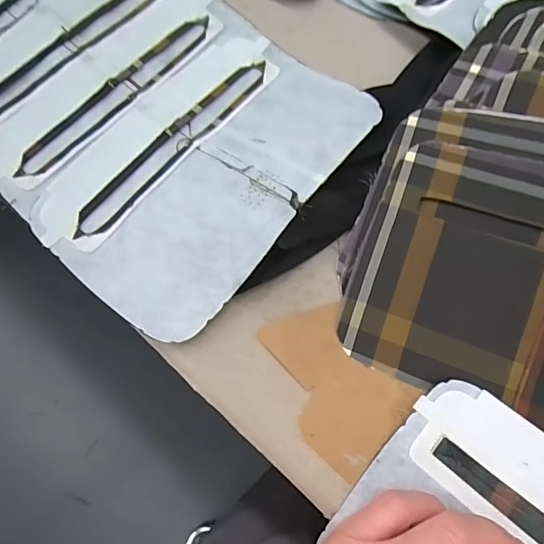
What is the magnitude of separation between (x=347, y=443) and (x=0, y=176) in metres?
0.24

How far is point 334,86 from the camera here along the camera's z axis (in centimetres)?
28.4

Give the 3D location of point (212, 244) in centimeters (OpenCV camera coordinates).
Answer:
(-3.2, -1.5, 24.4)

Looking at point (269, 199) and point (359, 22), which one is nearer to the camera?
point (269, 199)

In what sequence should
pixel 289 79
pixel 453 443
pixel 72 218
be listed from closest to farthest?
pixel 453 443 → pixel 72 218 → pixel 289 79

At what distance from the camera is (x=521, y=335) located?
0.23 metres

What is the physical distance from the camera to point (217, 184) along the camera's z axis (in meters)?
0.26

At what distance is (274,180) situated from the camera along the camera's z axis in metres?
0.25

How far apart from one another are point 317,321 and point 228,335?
0.05 m

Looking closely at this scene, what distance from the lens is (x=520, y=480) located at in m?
0.22

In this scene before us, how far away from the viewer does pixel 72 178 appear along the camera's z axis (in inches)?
10.44

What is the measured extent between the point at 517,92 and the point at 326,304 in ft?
0.51

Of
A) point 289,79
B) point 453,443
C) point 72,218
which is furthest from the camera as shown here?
point 289,79

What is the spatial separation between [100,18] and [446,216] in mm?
263

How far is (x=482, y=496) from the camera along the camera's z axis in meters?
0.21

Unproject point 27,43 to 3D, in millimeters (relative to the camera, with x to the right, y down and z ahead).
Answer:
(-158, -147, 294)

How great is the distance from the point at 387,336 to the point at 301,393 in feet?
0.18

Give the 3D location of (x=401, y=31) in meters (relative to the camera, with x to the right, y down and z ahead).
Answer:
(0.089, -0.164, 0.311)

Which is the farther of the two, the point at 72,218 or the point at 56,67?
the point at 56,67

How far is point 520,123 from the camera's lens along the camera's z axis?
241 millimetres

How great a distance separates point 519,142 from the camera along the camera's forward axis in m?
0.24

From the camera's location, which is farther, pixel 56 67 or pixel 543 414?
pixel 56 67

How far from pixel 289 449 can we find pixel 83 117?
9.07 inches
